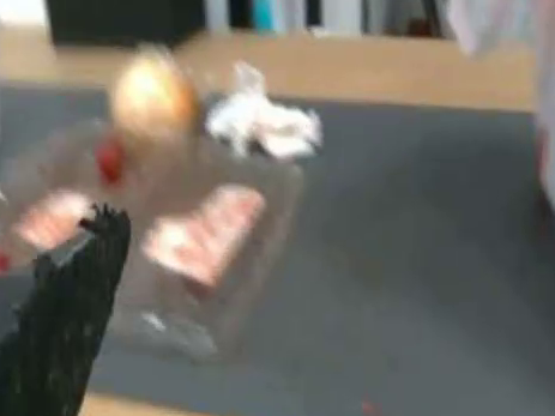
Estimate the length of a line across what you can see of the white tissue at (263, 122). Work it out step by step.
Physical size: about 9.3 cm
Endpoints: (225, 97), (310, 154)
Size in the image = sqrt((310 - 225)^2 + (154 - 97)^2) = 102 px
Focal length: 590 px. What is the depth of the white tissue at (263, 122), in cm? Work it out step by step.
Depth = focal length * physical size / size in the image = 590 * 9.3 / 102 = 53.8 cm
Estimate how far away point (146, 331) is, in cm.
35.2
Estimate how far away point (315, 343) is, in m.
0.34
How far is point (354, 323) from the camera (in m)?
0.35
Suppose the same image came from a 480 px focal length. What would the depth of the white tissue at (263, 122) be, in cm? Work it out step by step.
Depth = focal length * physical size / size in the image = 480 * 9.3 / 102 = 43.8 cm
